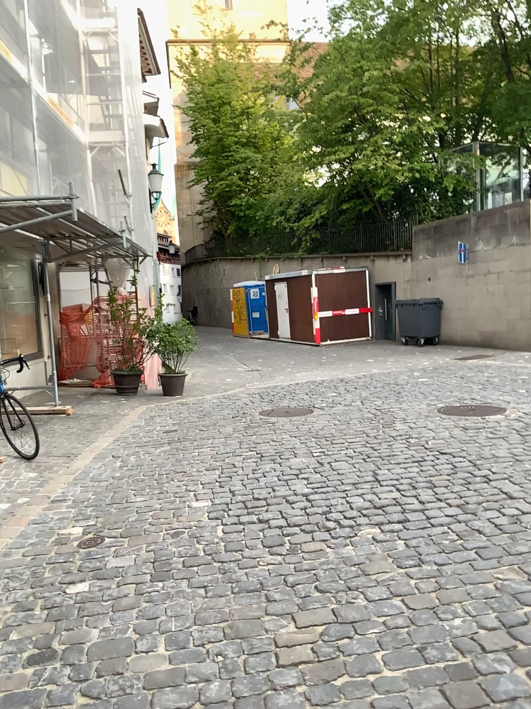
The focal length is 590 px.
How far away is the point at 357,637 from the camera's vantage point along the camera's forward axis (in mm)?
2529

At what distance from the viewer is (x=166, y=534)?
3.74 meters

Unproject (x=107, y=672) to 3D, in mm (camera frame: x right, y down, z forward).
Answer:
(-649, 1308, 2414)

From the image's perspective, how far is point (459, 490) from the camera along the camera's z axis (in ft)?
13.8

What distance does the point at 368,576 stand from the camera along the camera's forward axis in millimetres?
3051

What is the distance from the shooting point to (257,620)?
2.71 m

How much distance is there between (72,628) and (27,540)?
1222mm

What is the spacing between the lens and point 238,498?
171 inches

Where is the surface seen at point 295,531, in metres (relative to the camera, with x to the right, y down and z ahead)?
(0.18, 1.12, 3.68)

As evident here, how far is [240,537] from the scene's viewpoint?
3.64m

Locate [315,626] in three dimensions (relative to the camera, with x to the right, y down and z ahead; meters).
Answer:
(0.22, 1.22, 2.63)

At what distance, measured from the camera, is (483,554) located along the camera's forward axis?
320 centimetres

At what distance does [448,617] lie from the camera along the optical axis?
2.62 m

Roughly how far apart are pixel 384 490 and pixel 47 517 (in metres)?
2.42
